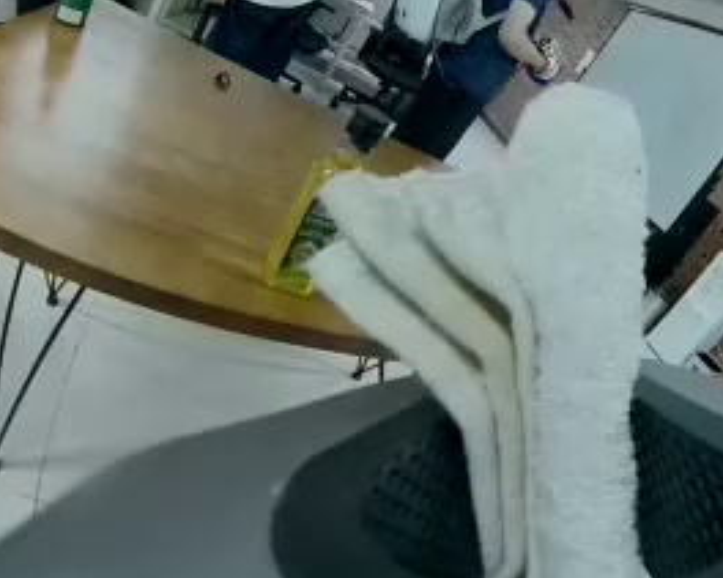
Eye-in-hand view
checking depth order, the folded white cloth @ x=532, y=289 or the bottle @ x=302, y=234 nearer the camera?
The folded white cloth
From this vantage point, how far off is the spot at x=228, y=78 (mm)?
726 mm
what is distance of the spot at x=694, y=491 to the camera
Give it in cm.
6.8 cm
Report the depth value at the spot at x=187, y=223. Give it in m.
0.469 m
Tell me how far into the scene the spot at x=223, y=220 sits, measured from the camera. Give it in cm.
49.8 cm
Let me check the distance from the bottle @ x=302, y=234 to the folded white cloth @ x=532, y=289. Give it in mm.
352 mm
